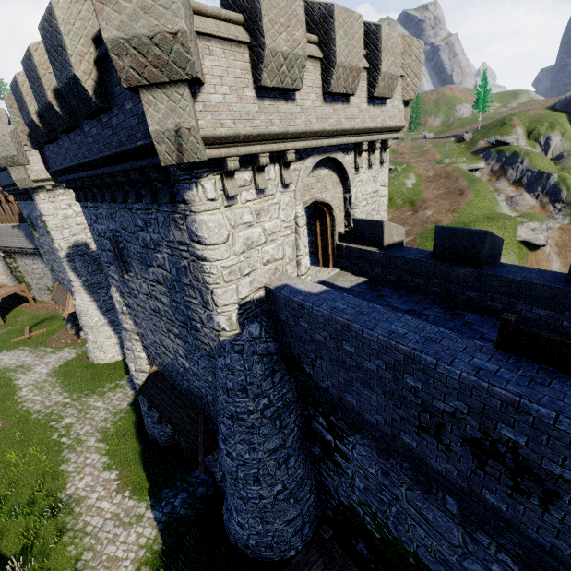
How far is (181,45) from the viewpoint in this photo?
489 centimetres

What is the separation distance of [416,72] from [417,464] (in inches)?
511

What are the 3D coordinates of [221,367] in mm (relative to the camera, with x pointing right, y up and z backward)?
(-1845, -2385, -8489)

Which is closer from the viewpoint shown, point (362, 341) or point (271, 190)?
point (362, 341)

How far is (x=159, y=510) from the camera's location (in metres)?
13.1

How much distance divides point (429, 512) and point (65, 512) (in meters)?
16.0

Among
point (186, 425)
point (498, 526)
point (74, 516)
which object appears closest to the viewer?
point (498, 526)

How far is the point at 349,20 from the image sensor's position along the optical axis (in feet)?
25.2

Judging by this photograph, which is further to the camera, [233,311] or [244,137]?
[233,311]

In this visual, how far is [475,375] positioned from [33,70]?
39.5 ft

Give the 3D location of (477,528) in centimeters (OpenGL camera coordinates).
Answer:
(371, -470, -571)

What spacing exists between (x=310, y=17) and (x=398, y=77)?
397 cm

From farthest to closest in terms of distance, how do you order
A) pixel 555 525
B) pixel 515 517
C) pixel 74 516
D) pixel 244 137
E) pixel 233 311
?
1. pixel 74 516
2. pixel 233 311
3. pixel 244 137
4. pixel 515 517
5. pixel 555 525

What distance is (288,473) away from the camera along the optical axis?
9850 mm

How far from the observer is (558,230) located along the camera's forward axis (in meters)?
36.9

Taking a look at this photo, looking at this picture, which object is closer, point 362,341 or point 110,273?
point 362,341

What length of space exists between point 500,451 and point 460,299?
4670 millimetres

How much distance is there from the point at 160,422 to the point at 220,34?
14.1 m

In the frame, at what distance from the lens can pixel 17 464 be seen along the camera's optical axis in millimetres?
16173

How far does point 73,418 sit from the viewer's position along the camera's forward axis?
62.1 feet

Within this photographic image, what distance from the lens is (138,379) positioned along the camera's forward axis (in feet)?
50.8

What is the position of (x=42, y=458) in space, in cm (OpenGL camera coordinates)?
(-1348, -965, -1615)

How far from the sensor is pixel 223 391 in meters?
8.85
